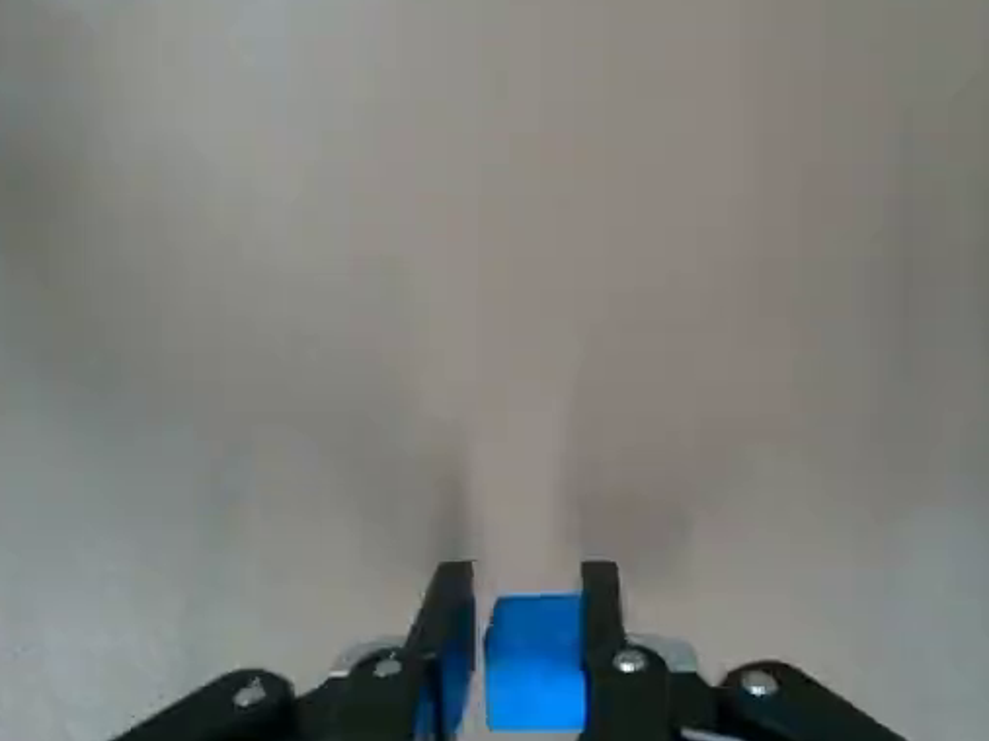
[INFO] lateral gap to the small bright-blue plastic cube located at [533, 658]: 1mm to the right
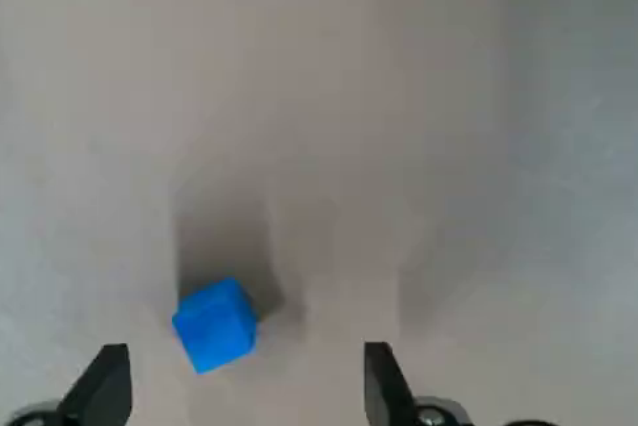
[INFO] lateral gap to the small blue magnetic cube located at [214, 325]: 11mm to the left
